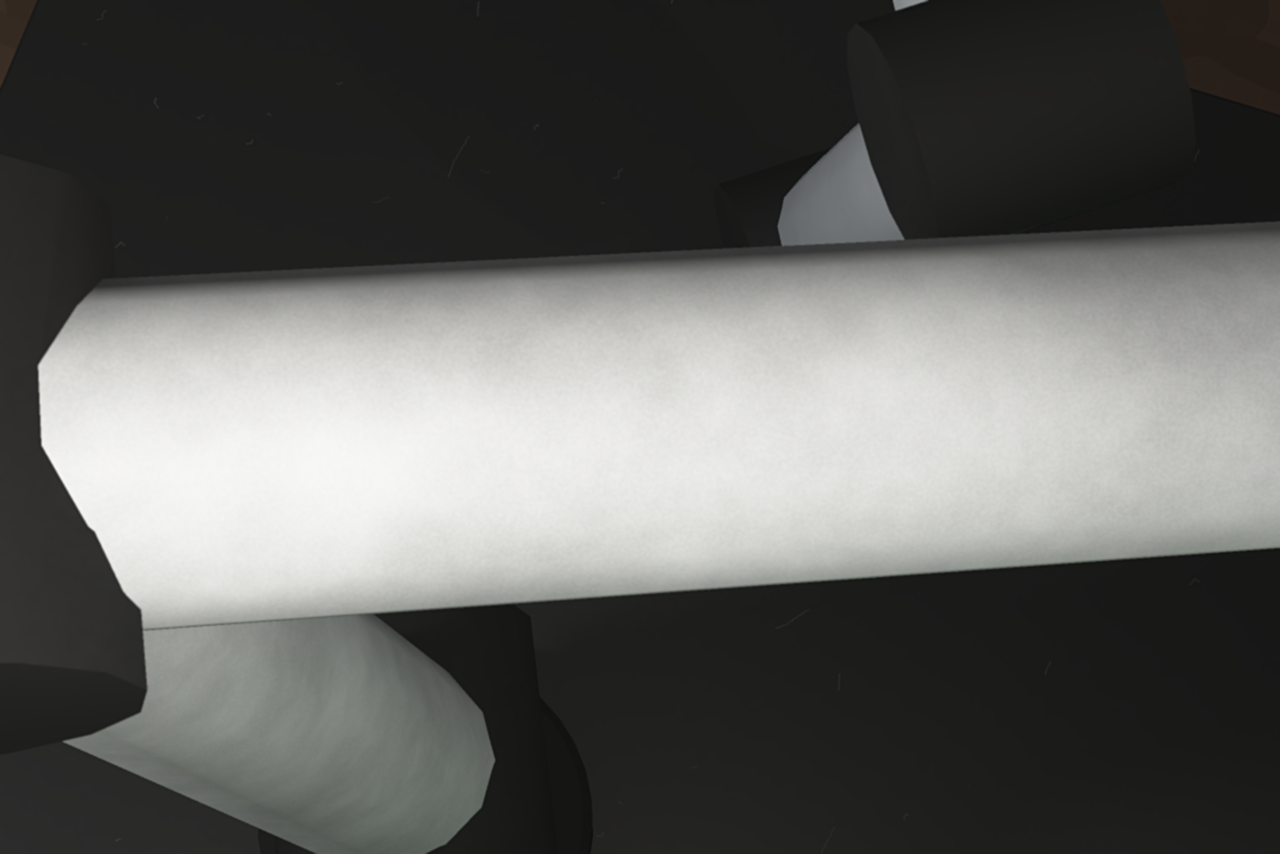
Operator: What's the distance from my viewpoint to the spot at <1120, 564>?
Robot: Depth: 4.4 feet.
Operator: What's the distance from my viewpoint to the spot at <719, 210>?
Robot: Depth: 4.2 feet.
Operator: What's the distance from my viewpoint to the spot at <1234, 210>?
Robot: Depth: 4.5 feet.
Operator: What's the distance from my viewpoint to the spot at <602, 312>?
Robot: Depth: 2.3 feet.
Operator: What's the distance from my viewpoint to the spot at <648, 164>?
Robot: Depth: 4.5 feet.
